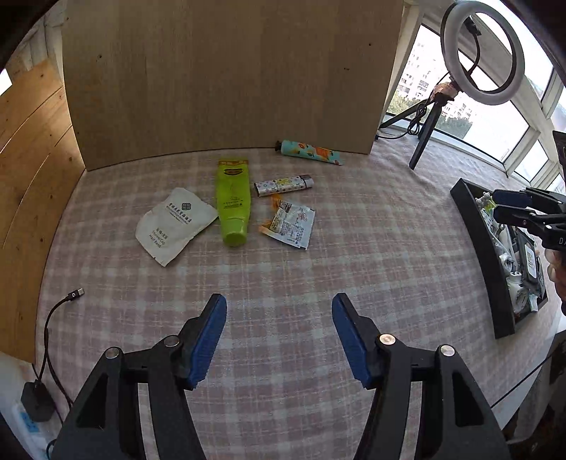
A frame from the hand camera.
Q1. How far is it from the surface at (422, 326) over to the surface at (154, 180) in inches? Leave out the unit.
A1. 16.5

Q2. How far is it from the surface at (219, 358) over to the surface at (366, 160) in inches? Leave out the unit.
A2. 14.9

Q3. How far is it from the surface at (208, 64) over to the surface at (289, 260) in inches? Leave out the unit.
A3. 11.2

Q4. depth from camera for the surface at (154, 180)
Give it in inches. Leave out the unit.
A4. 11.0

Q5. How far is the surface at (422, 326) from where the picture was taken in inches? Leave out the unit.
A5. 8.4

